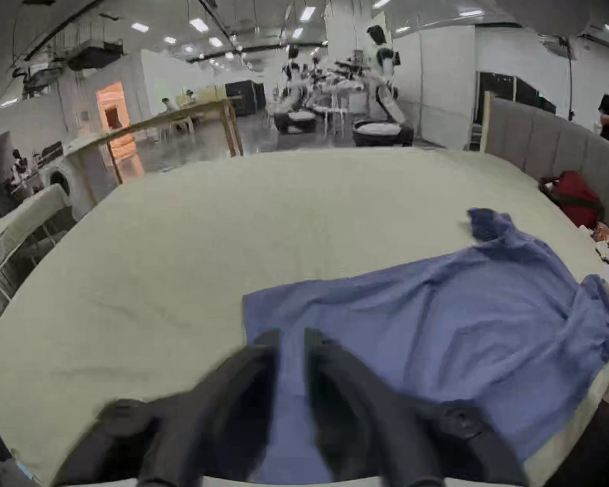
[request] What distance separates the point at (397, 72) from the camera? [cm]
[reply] 279.8 cm
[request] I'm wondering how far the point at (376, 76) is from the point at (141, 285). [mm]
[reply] 2500 mm
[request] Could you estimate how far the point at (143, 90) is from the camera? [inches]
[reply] 157.9 in
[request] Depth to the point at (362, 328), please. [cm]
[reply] 18.4 cm
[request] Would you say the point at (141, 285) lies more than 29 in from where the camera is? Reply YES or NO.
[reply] NO
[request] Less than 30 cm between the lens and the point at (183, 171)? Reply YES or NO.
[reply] NO
